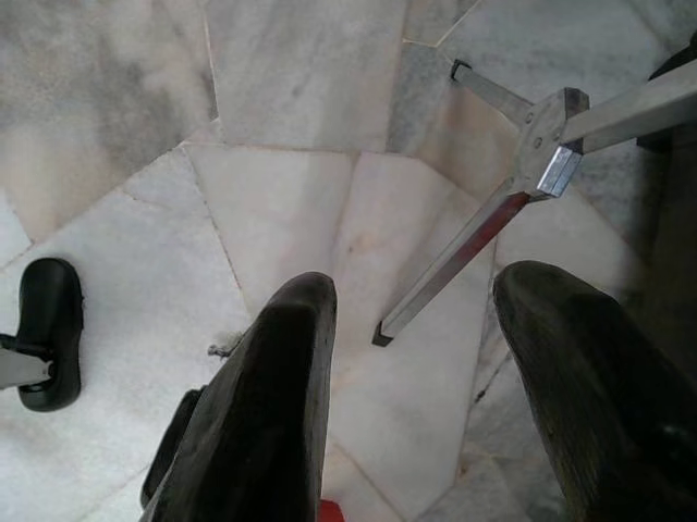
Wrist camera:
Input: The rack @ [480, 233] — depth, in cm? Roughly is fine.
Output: About 41 centimeters from the camera.
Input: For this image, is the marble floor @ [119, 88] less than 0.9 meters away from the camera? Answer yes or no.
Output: yes
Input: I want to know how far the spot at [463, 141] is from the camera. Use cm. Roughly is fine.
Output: About 65 centimeters from the camera.
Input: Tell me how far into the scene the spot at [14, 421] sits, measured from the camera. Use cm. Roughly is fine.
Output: The spot at [14, 421] sits about 58 centimeters away.
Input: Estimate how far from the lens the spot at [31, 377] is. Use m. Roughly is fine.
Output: The spot at [31, 377] sits about 0.53 meters away.
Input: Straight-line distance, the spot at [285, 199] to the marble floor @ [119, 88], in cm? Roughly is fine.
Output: approx 26 centimeters
